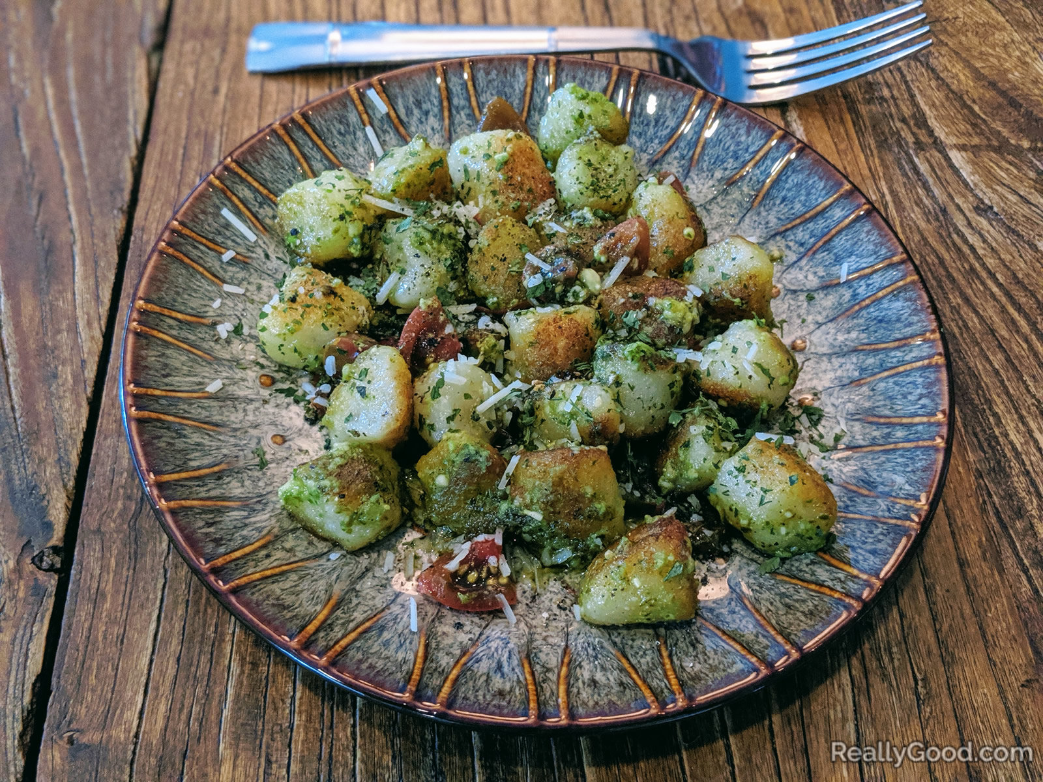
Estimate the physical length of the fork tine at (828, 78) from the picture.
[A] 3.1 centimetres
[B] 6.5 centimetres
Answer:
B
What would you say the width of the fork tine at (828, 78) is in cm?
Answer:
0.3 centimetres.
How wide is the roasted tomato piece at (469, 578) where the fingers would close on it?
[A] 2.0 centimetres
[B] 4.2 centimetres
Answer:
A
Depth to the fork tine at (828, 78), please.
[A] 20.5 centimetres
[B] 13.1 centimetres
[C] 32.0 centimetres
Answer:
C
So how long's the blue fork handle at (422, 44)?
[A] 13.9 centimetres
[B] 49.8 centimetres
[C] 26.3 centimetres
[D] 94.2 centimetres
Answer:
A
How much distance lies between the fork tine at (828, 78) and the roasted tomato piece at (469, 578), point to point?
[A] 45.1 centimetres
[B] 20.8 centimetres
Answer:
B
